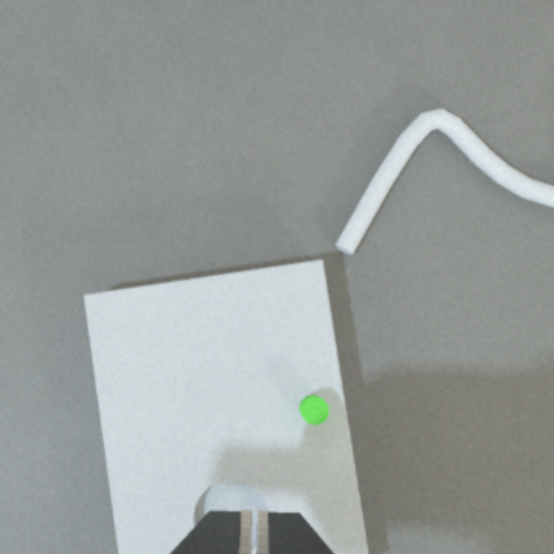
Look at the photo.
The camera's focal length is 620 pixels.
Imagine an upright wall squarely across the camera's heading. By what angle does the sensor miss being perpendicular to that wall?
Around 6 deg.
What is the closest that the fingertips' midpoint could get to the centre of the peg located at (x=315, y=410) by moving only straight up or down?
Around 2.8 centimeters.
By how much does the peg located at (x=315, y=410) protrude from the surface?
Around 0.6 centimeters.
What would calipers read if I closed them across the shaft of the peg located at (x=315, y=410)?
Around 0.7 centimeters.
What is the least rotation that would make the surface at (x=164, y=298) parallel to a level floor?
Around 0 deg.
